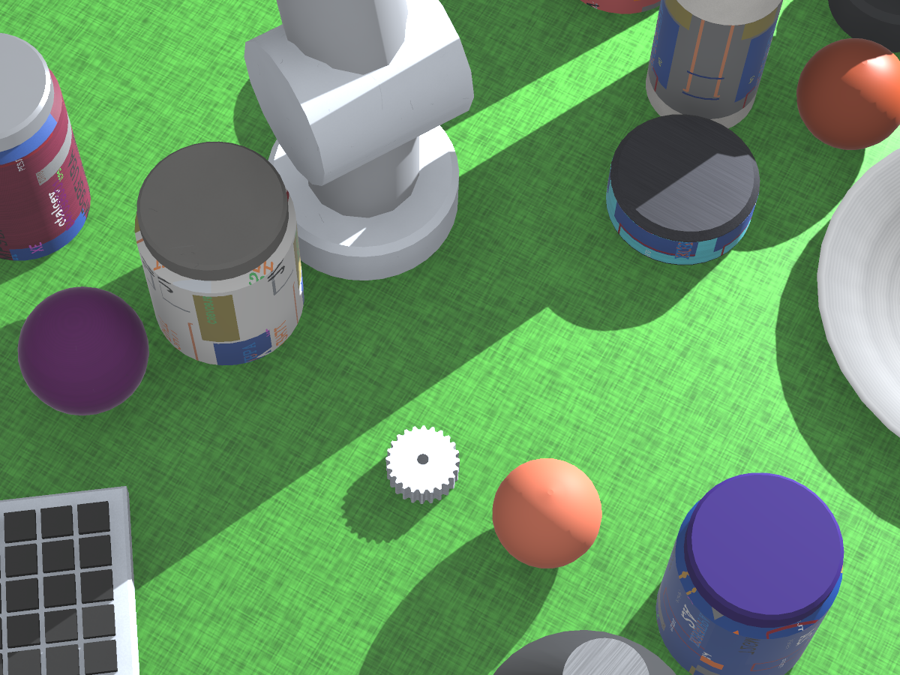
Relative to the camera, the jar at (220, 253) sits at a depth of 94.9cm.
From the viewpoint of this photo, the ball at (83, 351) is 97.1cm away.
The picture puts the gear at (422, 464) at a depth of 101.6cm.
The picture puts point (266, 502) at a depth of 100.4cm.
